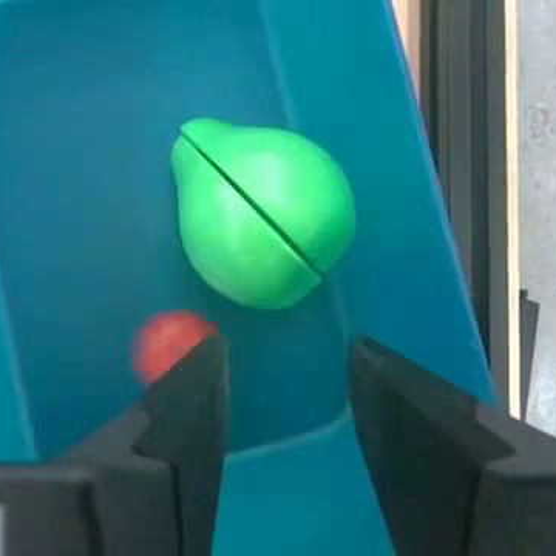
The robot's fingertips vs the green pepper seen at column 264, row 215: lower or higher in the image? lower
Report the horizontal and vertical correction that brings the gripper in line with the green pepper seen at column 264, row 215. left: 2 millimeters and up: 25 millimeters
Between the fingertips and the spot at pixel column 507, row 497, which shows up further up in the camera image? the fingertips
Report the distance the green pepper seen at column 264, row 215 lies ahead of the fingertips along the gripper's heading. about 28 millimeters
